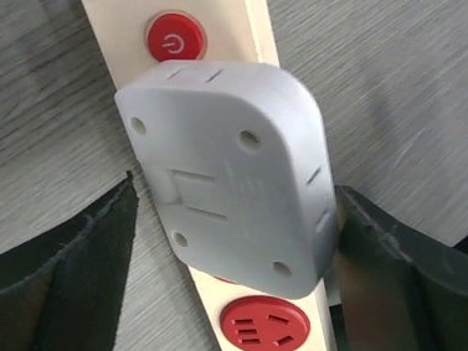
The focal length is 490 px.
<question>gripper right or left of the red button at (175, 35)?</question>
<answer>right</answer>
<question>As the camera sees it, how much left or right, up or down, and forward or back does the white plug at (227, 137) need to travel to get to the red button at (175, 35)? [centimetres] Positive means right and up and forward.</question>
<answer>-1.4, 2.6, 1.5</answer>
